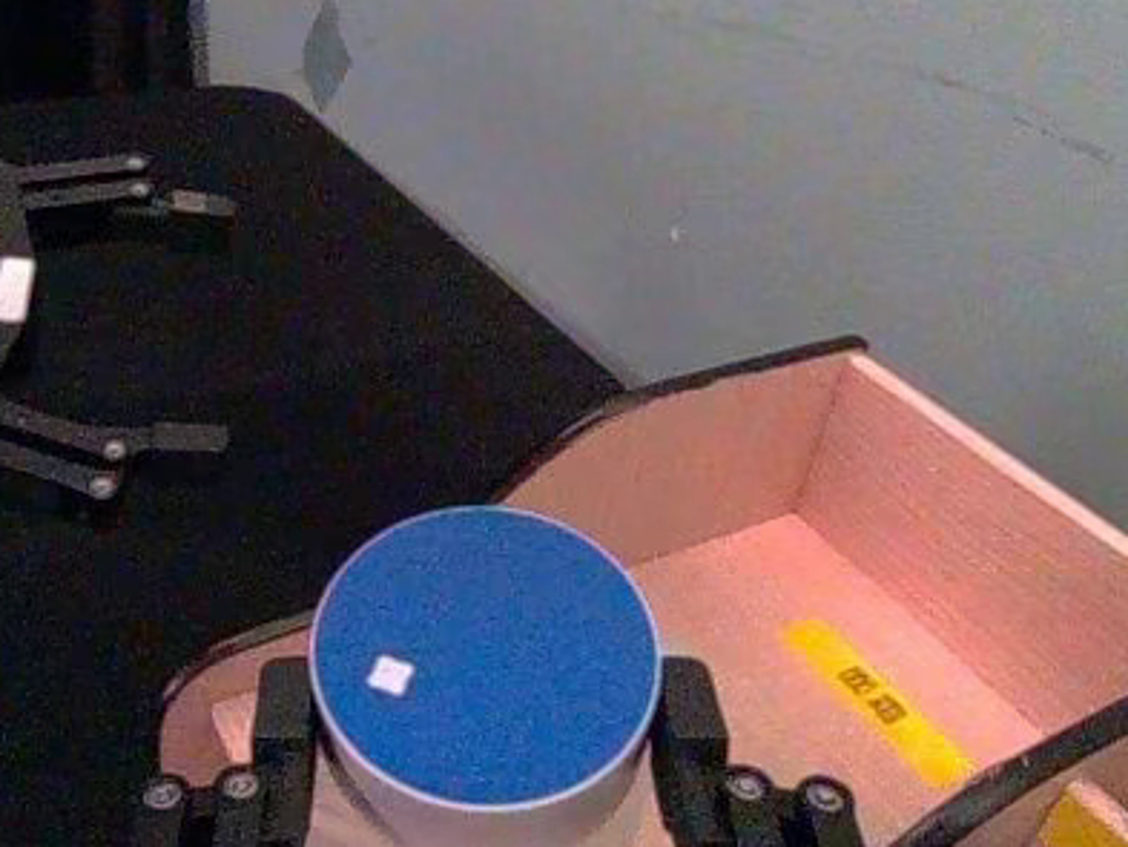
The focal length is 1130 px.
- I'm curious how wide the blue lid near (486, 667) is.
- Roughly 4.6 cm.
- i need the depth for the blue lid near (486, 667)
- Roughly 15.0 cm.
